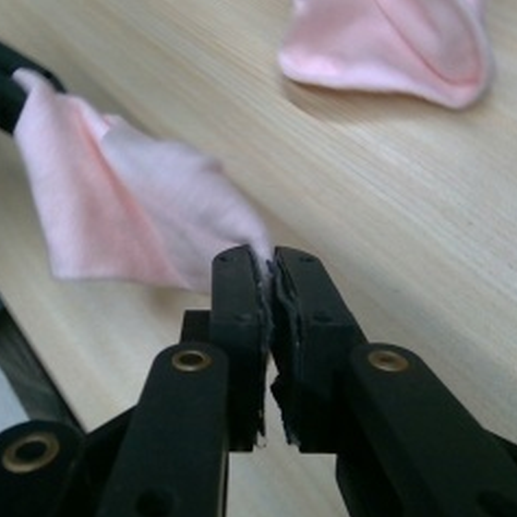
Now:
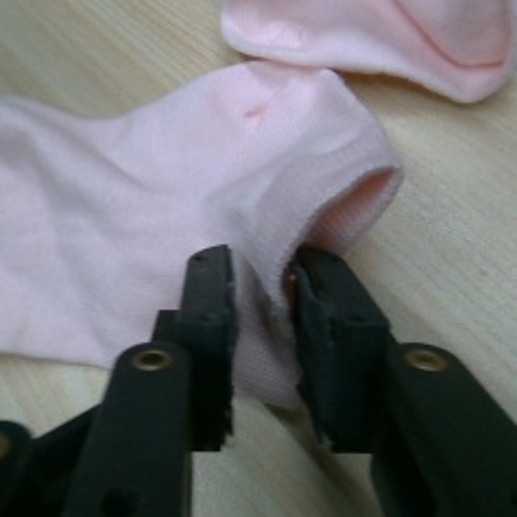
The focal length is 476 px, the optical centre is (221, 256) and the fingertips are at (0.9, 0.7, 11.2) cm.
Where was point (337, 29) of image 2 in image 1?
[362, 60]
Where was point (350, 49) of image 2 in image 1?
[372, 75]
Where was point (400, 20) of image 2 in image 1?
[407, 51]
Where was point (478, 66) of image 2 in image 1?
[463, 83]
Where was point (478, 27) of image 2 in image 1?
[460, 56]
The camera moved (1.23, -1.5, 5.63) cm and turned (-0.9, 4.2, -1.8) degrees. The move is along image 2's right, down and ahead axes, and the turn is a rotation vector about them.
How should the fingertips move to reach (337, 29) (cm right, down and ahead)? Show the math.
Same point in image 1: (362, 60)
Lens distortion: small
Corrected for the turn = (362, 60) rotated by (0.9, -4.2, 1.8) degrees = (332, 59)
Disparity in y = 59 − 29 = 30 px
Pixels from centre = 59 − 256 = -197 px
Depth = (focal length × move down − pixels from centre × move ahead) / disparity = (476 × (-1.5) − (-197) × 5.63) / 30 = (-714 − (-1109.11)) / 30 = 395.11 / 30 = 13.2 cm
Right of the camera = (x − centre x) × depth / focal length = (337 − 221) × 13.2 / 476 = 3.2 cm
Down from the camera = (y − centre y) × depth / focal length = (29 − 256) × 13.2 / 476 = -6.3 cm
Offset = (right, down, depth) − fingertips = (3.2, -6.3, 13.2) − (0.9, 0.7, 11.2) = (2.3, -7.0, 2.0) cm
Between the fingers? no
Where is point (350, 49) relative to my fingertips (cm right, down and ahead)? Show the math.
Same point in image 1: (372, 75)
Lens distortion: small
Corrected for the turn = (372, 75) rotated by (0.9, -4.2, 1.8) degrees = (341, 74)
Disparity in y = 74 − 49 = 25 px
Pixels from centre = 74 − 256 = -182 px
Depth = (focal length × move down − pixels from centre × move ahead) / disparity = (476 × (-1.5) − (-182) × 5.63) / 25 = (-714 − (-1024.66)) / 25 = 310.66 / 25 = 12.4 cm
Right of the camera = (x − centre x) × depth / focal length = (350 − 221) × 12.4 / 476 = 3.4 cm
Down from the camera = (y − centre y) × depth / focal length = (49 − 256) × 12.4 / 476 = -5.4 cm
Offset = (right, down, depth) − fingertips = (3.4, -5.4, 12.4) − (0.9, 0.7, 11.2) = (2.5, -6.1, 1.2) cm
Between the fingers? no
